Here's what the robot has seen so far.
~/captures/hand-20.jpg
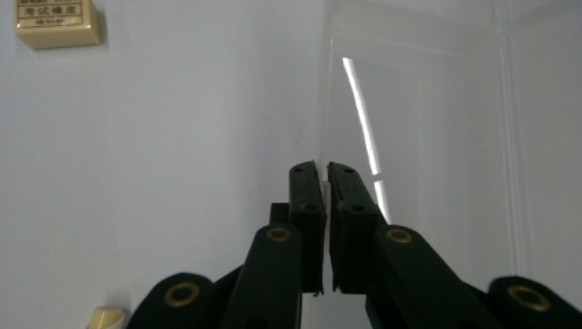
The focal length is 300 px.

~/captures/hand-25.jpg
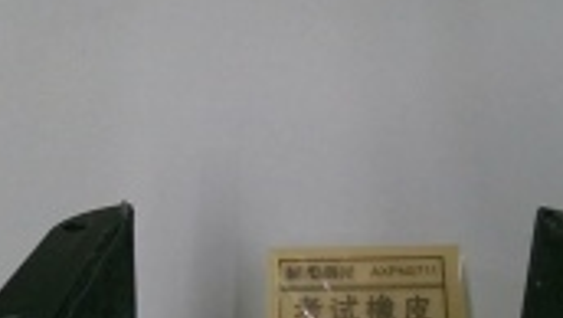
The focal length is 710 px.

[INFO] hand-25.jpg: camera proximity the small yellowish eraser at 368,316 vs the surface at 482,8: small yellowish eraser at 368,316
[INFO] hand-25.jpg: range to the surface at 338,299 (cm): 11.7
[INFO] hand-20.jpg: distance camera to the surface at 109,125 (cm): 14.8
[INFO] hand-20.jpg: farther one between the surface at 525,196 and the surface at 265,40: surface at 265,40
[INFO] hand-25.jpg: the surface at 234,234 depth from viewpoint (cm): 13.5
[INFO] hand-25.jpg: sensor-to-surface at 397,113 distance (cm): 14.3
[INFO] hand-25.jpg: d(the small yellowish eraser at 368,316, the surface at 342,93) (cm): 4.9
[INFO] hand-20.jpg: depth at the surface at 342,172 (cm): 7.9
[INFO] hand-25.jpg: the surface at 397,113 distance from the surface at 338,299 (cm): 4.4
